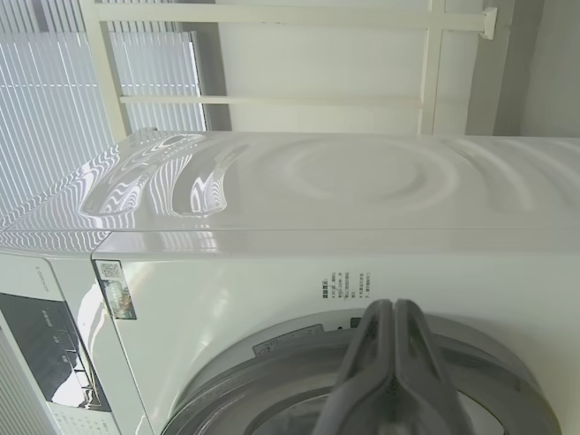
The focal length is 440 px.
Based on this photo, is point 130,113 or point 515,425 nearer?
point 515,425

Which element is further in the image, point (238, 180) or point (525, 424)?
point (238, 180)

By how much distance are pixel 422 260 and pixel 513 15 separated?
3.000ft

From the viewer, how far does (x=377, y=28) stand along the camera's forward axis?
1283mm

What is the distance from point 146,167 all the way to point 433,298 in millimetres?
425

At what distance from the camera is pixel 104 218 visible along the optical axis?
0.497 metres

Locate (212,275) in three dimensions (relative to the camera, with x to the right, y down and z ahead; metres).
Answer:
(-0.073, 0.055, 0.425)

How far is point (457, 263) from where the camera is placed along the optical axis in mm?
395

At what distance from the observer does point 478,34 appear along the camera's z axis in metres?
1.262

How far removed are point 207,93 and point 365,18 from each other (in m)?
0.522

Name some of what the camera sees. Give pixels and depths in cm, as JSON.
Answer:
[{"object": "control panel", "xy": [52, 349], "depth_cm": 49.1}]

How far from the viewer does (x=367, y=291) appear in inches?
16.40

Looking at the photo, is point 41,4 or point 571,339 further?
point 41,4

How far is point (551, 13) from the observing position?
3.142ft

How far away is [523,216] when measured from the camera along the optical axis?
1.508 feet

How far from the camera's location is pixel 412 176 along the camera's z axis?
600 millimetres

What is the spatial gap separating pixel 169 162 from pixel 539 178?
1.710 ft

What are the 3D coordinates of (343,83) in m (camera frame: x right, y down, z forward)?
(0.161, -0.401, 1.359)
